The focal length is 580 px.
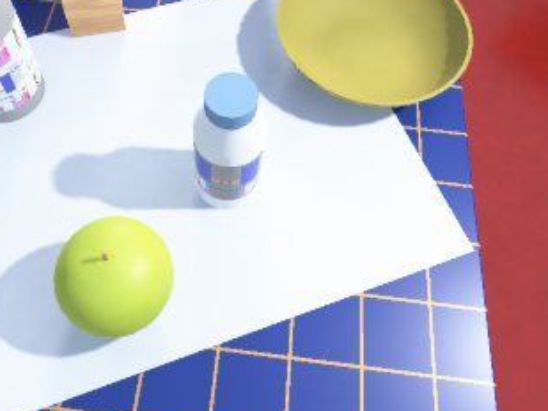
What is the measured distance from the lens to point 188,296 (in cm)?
37.2

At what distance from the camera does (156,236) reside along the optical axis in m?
0.336

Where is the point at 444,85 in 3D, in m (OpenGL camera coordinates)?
(0.121, 0.085, -0.411)

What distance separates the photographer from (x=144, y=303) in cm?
31.8

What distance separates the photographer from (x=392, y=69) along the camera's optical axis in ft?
1.485

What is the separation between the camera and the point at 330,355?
0.368 metres

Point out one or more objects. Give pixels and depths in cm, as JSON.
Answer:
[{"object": "bowl", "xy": [375, 31], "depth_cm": 46.7}]

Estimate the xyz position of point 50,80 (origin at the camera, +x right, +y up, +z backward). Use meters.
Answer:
(-0.173, 0.095, -0.425)

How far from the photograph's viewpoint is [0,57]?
0.349 meters

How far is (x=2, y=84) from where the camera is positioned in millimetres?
369

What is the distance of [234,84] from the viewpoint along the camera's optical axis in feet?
1.017
